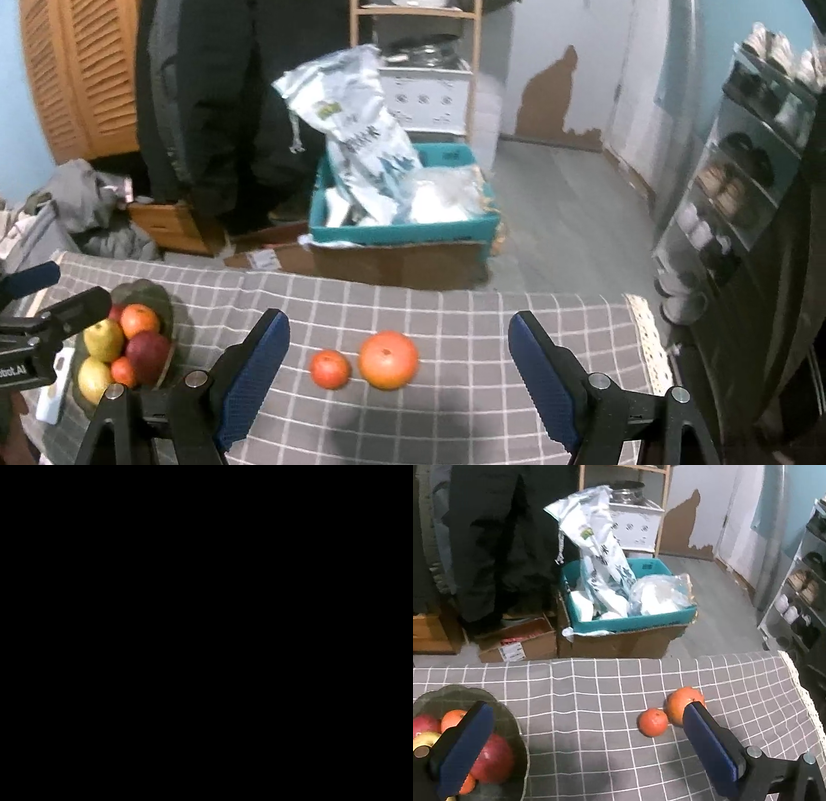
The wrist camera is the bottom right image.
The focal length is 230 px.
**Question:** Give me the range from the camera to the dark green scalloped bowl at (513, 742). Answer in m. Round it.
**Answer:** I'd estimate 0.26 meters.

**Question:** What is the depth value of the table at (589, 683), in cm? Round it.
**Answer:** The depth is 38 centimeters.

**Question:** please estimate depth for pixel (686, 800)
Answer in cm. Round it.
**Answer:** Depth: 27 centimeters.

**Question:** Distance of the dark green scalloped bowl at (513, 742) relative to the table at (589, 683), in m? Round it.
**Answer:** Best guess: 0.16 meters.

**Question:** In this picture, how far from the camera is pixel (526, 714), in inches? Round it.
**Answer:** Its depth is about 13 inches.

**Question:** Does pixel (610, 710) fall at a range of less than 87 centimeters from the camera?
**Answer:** Yes

